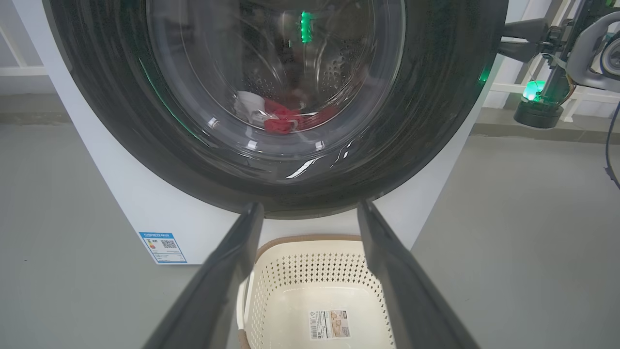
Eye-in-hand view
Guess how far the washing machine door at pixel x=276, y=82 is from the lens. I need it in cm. approx. 38.5 centimetres
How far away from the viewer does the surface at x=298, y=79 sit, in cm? approx. 37.6 centimetres
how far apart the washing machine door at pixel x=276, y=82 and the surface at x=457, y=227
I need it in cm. approx. 65.6 centimetres
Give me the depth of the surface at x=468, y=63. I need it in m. approx. 0.245 metres
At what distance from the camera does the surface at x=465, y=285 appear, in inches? approx. 21.3 inches
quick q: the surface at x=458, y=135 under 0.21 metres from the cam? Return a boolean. false
